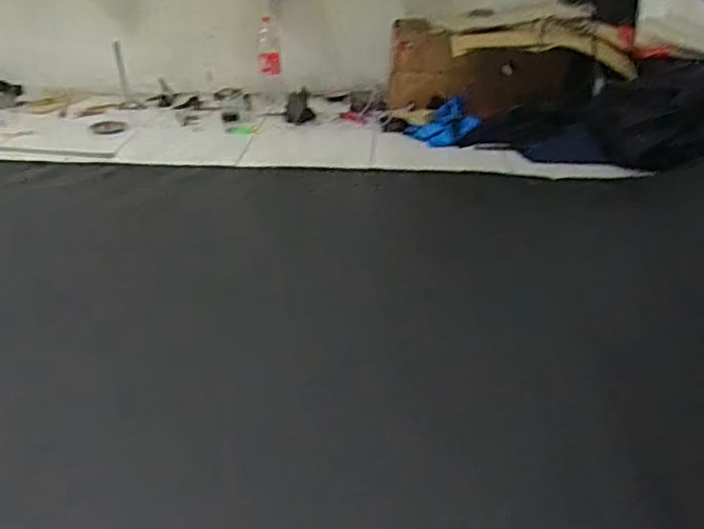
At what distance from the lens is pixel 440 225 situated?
171.6 centimetres

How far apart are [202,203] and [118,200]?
229 mm

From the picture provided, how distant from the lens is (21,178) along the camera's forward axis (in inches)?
63.32

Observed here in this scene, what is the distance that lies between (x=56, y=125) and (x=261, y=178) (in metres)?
0.774

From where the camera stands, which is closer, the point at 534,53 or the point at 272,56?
the point at 534,53

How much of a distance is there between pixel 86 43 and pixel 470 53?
55.10 inches

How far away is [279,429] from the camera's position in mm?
1606

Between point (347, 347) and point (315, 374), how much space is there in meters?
0.115

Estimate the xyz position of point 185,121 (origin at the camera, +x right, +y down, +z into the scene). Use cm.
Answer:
(-55.2, -47.3, 195.6)

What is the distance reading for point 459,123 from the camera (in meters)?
1.787

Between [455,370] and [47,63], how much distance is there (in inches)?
73.50

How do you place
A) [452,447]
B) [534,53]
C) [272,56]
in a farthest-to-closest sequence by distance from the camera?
[272,56], [534,53], [452,447]

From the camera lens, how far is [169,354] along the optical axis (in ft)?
5.432

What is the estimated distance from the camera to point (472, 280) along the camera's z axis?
164.8 centimetres

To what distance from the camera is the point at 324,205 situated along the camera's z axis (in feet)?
5.572

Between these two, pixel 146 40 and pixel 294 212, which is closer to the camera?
pixel 294 212

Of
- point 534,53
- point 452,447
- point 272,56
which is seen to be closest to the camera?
point 452,447

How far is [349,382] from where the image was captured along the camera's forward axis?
162.8 centimetres

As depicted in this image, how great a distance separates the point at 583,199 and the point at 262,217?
897mm

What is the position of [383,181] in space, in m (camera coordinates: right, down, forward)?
(0.092, -0.240, 1.702)

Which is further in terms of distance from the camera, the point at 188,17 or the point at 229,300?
the point at 188,17

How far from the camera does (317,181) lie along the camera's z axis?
1686 mm

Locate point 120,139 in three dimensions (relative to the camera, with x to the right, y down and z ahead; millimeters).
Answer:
(-722, -389, 1841)
